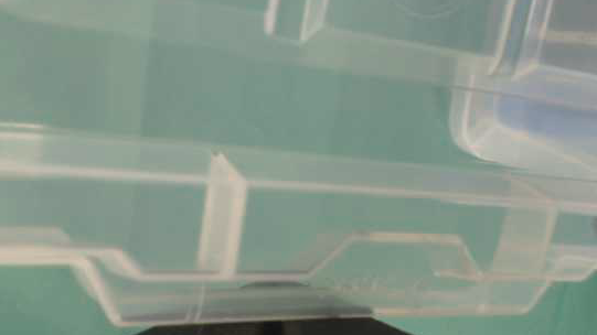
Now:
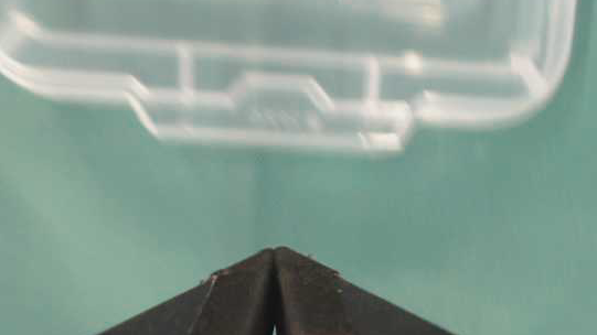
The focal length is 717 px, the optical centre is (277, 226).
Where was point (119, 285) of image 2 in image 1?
[37, 290]
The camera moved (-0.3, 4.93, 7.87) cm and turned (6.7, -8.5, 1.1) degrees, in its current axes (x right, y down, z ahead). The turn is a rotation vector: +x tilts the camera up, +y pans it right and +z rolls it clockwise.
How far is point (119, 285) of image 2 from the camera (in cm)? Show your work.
In image 1: (37, 290)
Lens distortion: small
With the camera's turn undone = (37, 290) rotated by (-6.7, 8.5, -1.1) degrees = (150, 375)
Disparity in y = 375 − 285 = 90 px
Pixels from centre = 375 − 226 = 149 px
Depth = (focal length × move down − pixels from centre × move ahead) ÷ disparity = (717 × 4.93 − 149 × 7.87) ÷ 90 = (3534.81 − 1172.63) ÷ 90 = 2362.18 ÷ 90 = 26.2 cm
